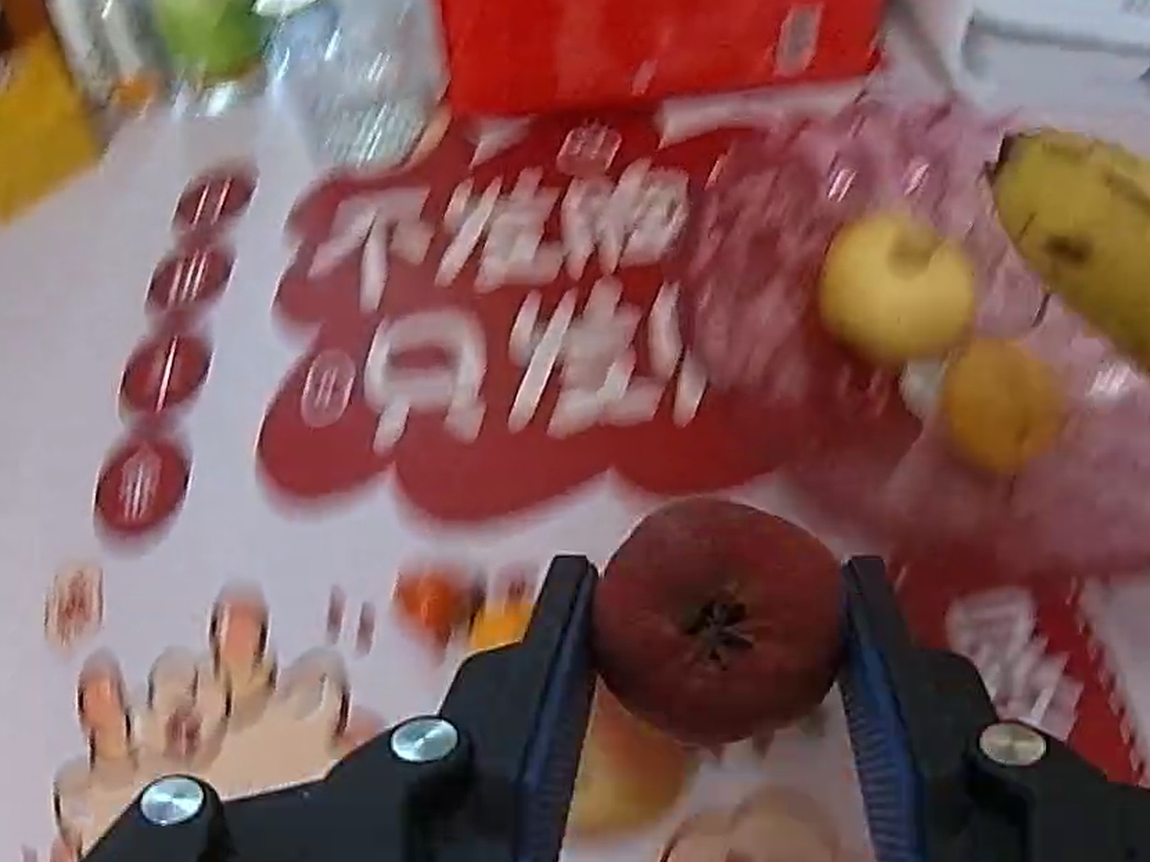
<question>Scanning the photo from the right edge inward, does the small dark red fruit @ <719, 620> show up later than the apple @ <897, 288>? Return JSON.</question>
<answer>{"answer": "yes"}</answer>
<question>Scanning the photo from left to right, which object comes up first: the apple or the small dark red fruit @ <719, 620>? Return JSON.</question>
<answer>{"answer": "the small dark red fruit"}</answer>
<question>Which would take more wrapping paper to cover completely, the small dark red fruit @ <719, 620> or the apple? Return JSON.</question>
<answer>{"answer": "the apple"}</answer>
<question>Would a camera move just long enough to touch the apple be too short to touch the small dark red fruit @ <719, 620>? Return JSON.</question>
<answer>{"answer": "no"}</answer>
<question>Would making a life-size cutout of the small dark red fruit @ <719, 620> as large as the apple really is require scaling it down? Return JSON.</question>
<answer>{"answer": "no"}</answer>
<question>If a point cloud filter discards everything nearer than a cutoff distance, which of the small dark red fruit @ <719, 620> or the apple could survive while the other is cut? Return JSON.</question>
<answer>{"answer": "the apple"}</answer>
